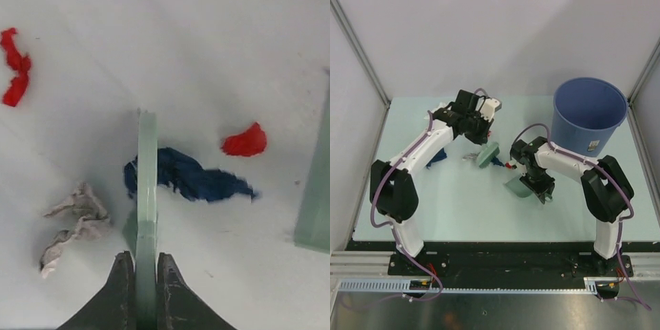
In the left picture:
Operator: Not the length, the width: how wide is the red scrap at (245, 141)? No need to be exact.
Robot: 20 millimetres
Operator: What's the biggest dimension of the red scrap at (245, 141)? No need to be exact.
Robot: 34 millimetres
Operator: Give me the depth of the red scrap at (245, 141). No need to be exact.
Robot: 296 millimetres
